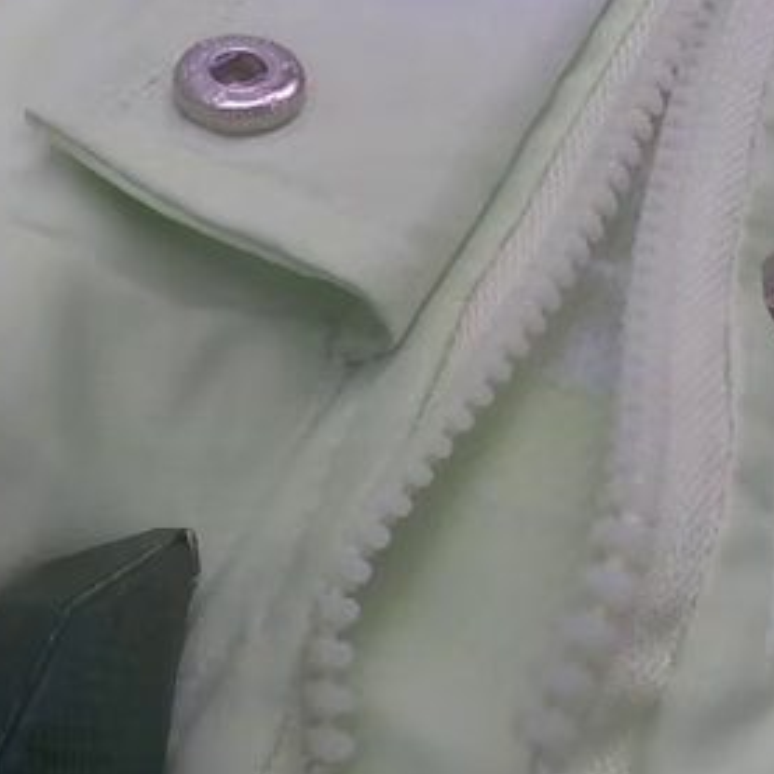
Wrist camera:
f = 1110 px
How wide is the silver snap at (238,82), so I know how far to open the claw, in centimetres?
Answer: 1.2 cm
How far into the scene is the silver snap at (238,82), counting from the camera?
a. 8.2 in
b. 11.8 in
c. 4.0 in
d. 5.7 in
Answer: c
